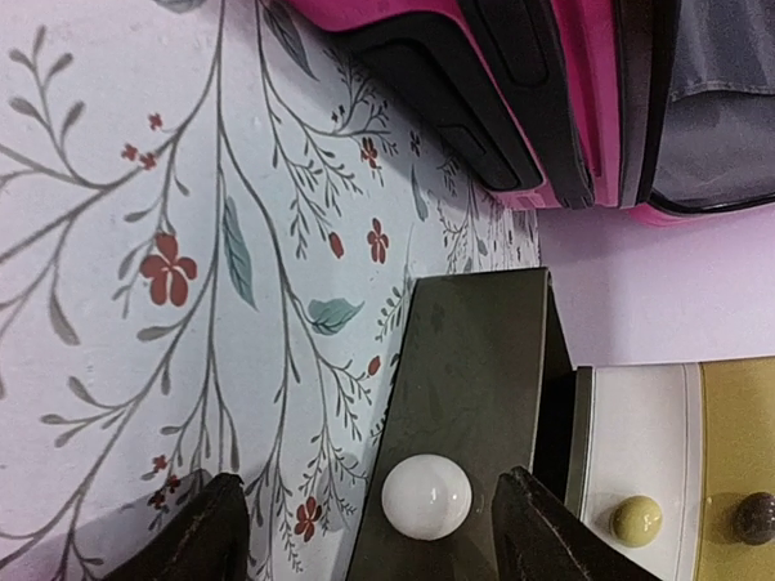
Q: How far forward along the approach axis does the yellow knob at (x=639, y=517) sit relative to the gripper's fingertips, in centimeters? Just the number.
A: 3.4
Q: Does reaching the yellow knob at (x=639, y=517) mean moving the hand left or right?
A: right
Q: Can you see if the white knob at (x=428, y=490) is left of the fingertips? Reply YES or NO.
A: NO
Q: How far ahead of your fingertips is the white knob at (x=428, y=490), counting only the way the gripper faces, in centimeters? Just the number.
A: 2.0
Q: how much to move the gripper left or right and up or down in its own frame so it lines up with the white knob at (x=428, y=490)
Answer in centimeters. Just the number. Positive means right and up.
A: (1.8, -2.7)
